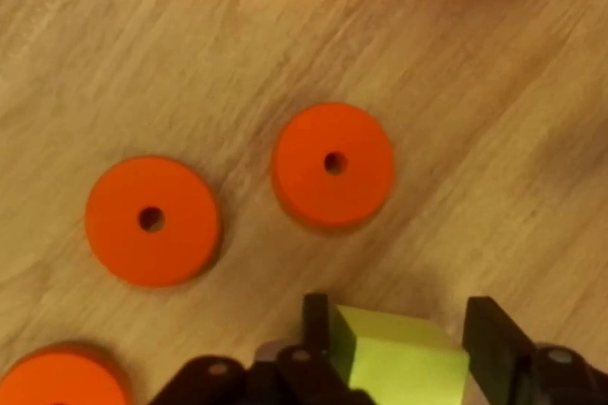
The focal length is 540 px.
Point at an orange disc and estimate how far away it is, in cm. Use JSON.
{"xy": [153, 211], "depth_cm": 15.5}
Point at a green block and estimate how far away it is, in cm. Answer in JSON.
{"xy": [397, 360], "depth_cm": 14.2}
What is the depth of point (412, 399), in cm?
14.4
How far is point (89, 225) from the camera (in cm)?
14.7
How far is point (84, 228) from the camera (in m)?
0.156
